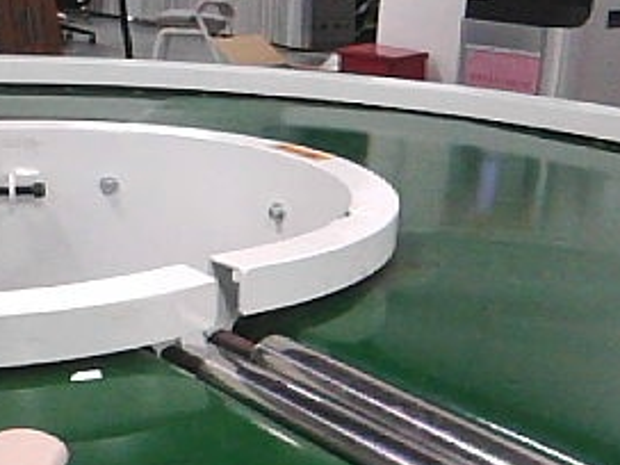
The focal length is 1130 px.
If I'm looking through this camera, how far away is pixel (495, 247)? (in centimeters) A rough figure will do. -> 95 centimeters
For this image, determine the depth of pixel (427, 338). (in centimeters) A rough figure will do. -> 73 centimeters
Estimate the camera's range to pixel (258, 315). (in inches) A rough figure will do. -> 30 inches
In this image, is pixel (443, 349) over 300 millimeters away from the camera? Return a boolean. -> true
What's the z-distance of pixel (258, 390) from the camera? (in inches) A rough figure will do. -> 25 inches
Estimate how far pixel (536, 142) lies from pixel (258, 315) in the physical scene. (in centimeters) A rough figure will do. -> 75 centimeters
